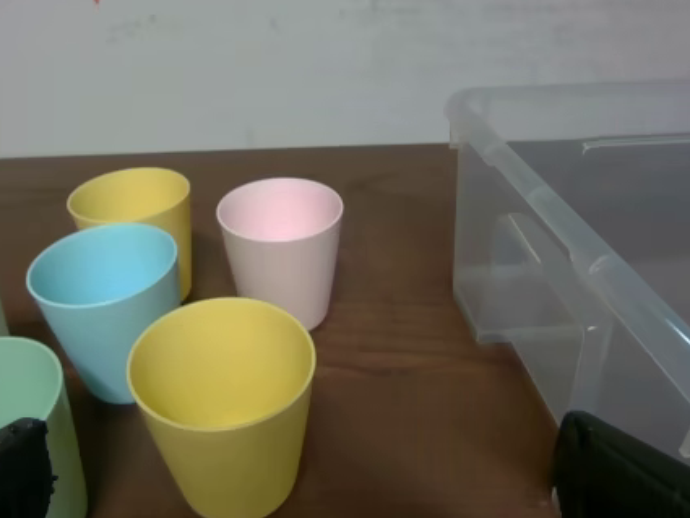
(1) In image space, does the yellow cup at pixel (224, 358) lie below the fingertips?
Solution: No.
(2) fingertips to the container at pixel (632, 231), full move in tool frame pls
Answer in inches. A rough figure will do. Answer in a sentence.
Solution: The hand-frame displacement from the fingertips to the container at pixel (632, 231) is 10 inches right, 3 inches down and 11 inches forward.
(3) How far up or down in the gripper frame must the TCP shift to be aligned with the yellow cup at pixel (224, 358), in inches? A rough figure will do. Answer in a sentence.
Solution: The up/down offset of the yellow cup at pixel (224, 358) from the tool axis, in the tool frame, is 3 inches down.
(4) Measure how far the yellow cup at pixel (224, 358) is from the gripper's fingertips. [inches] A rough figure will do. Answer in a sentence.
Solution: The gap from the gripper tips to the yellow cup at pixel (224, 358) is around 6 inches.
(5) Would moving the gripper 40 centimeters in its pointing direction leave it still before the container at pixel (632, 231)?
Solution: No
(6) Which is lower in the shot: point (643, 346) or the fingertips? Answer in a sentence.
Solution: In the shot, the fingertips appear lower than point (643, 346).
